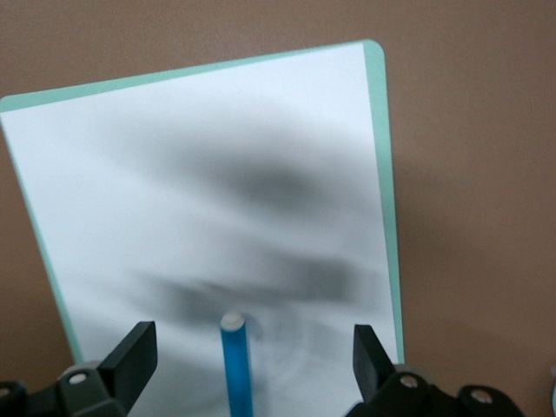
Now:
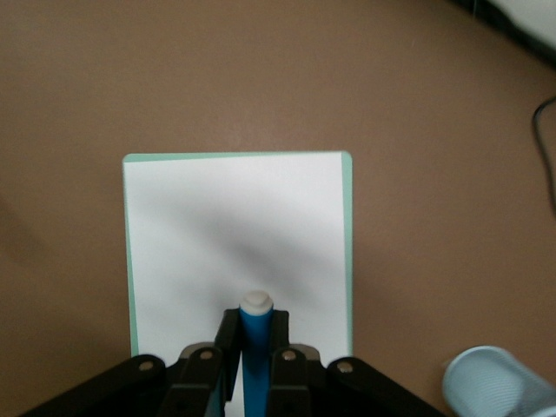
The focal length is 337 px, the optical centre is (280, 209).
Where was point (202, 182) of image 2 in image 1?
[135, 130]
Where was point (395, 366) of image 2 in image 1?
[475, 378]
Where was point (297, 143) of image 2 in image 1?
[283, 37]
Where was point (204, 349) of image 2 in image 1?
on the gripper
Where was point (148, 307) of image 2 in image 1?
[94, 329]
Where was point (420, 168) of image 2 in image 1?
[513, 51]
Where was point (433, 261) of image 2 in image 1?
[535, 214]
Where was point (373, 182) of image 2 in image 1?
[424, 89]
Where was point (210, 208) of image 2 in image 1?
[155, 171]
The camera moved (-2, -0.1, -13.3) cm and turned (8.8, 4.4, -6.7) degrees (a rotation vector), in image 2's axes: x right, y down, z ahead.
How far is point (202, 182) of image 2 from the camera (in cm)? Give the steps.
Same point in image 1: (135, 130)
Lens distortion: small
Without the rotation = (135, 130) rotated by (-8.8, -4.4, 6.7) degrees = (115, 163)
Shift in x = 115 - 202 = -87 px
Pixels from centre = 115 - 280 = -165 px
Depth = (focal length × move right - pixels from centre × move ahead) / shift = (337 × (-2) - (-165) × (-13.3)) / (-87) = (-674 - 2194.5) / (-87) = -2868.5 / (-87) = 33.0 cm
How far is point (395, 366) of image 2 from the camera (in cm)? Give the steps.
Same point in image 1: (475, 378)
Lens distortion: small
Without the rotation = (475, 378) rotated by (-8.8, -4.4, 6.7) degrees = (434, 462)
Shift in y = 462 - 366 = 96 px
Pixels from centre = 462 - 209 = 253 px
Depth = (focal length × move down - pixels from centre × move ahead) / shift = (337 × (-0.1) - 253 × (-13.3)) / 96 = (-33.7 - (-3364.9)) / 96 = 3331.2 / 96 = 34.7 cm
